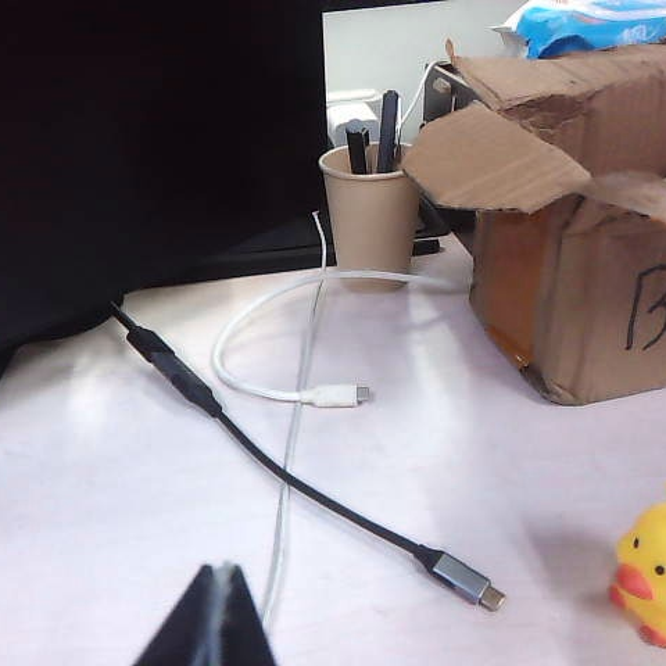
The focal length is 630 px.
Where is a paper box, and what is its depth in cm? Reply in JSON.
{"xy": [576, 142], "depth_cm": 36.6}
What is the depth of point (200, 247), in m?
0.411
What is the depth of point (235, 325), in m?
0.436
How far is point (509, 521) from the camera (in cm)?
28.0
